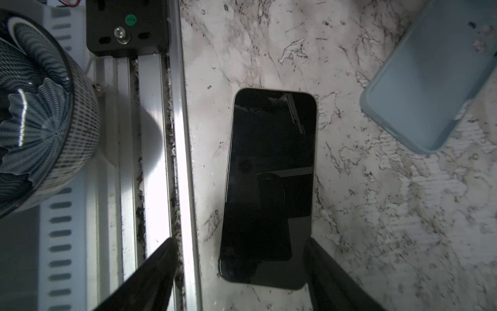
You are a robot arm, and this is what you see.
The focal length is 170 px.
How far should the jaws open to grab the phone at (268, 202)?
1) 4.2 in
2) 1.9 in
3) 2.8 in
3
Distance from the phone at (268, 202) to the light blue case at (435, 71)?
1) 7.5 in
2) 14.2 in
1
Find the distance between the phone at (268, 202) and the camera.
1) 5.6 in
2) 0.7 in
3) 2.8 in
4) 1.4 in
1
